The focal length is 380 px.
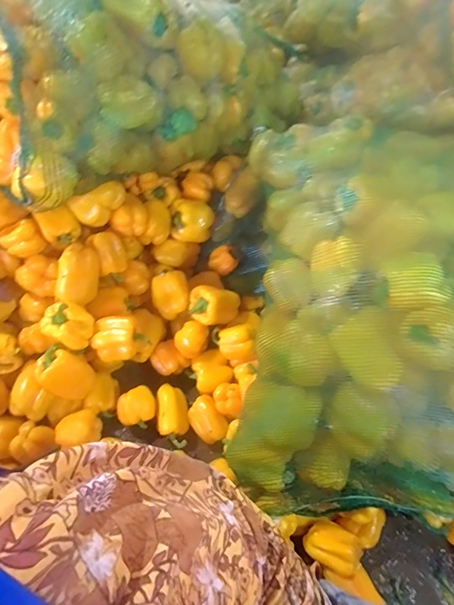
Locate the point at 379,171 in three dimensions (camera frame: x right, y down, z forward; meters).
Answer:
(0.283, -0.243, 0.700)

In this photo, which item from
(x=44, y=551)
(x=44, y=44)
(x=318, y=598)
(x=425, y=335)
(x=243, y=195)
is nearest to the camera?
(x=44, y=551)

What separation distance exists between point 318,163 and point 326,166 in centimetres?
1.7

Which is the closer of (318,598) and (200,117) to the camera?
(318,598)

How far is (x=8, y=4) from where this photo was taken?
633mm

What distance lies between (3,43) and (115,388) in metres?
0.661

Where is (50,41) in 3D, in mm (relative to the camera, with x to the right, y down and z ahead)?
(-290, -428, 620)

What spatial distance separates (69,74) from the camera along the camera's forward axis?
619 mm

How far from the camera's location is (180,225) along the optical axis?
0.875m

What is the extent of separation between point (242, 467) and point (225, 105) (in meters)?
0.717

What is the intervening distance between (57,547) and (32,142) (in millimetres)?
626

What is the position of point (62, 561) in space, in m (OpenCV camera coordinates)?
(-0.065, 0.101, 0.148)

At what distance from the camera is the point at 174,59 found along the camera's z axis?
70.5cm

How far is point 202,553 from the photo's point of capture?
0.720ft

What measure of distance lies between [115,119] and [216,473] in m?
0.584

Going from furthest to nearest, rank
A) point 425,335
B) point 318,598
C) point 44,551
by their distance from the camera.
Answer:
point 425,335 → point 318,598 → point 44,551

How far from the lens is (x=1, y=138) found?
655 millimetres

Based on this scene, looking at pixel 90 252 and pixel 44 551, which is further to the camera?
pixel 90 252

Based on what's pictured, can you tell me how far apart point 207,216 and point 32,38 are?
45.4cm

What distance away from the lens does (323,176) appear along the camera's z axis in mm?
717

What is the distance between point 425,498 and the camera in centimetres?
58.4

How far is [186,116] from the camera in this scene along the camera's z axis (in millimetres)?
723

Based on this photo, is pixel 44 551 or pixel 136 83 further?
pixel 136 83
